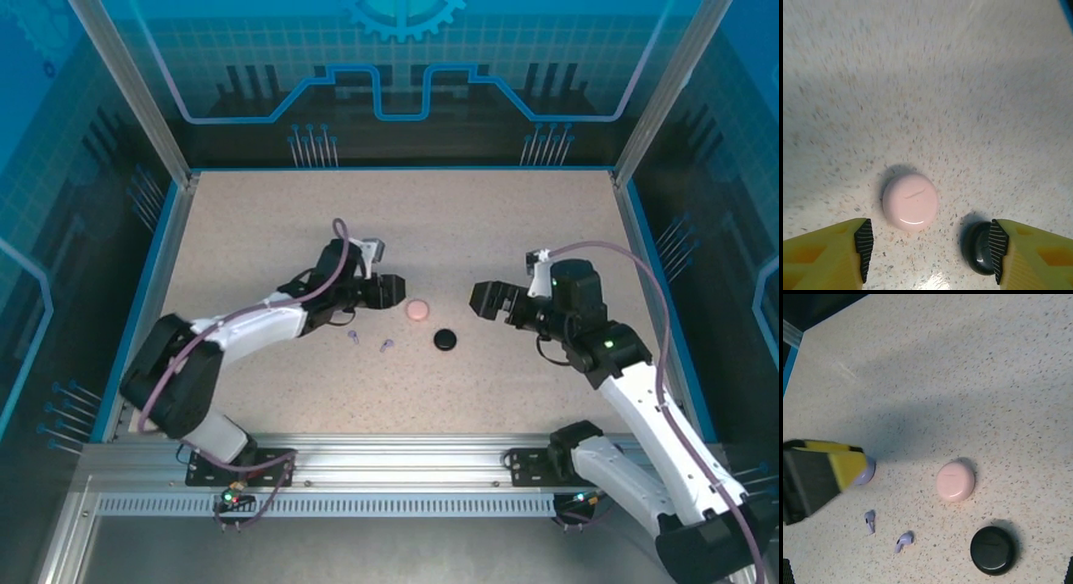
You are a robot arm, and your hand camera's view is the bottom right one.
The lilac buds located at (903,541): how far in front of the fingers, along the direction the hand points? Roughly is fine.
21 centimetres

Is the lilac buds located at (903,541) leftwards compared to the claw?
yes

